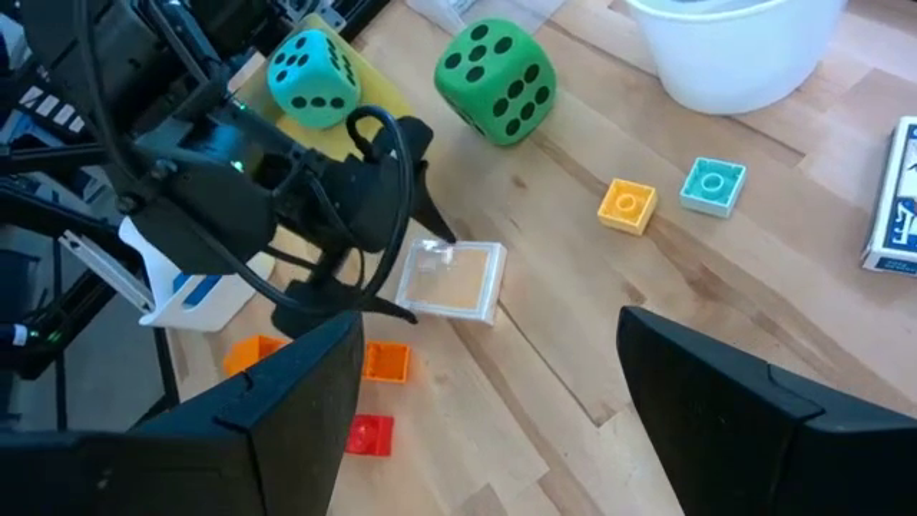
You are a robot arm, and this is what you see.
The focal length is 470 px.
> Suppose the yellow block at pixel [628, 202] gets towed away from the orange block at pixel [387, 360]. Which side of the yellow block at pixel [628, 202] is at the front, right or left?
right
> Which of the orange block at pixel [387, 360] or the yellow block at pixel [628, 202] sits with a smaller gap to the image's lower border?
the orange block
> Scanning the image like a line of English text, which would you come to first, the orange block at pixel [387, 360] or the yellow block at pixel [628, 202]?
the orange block
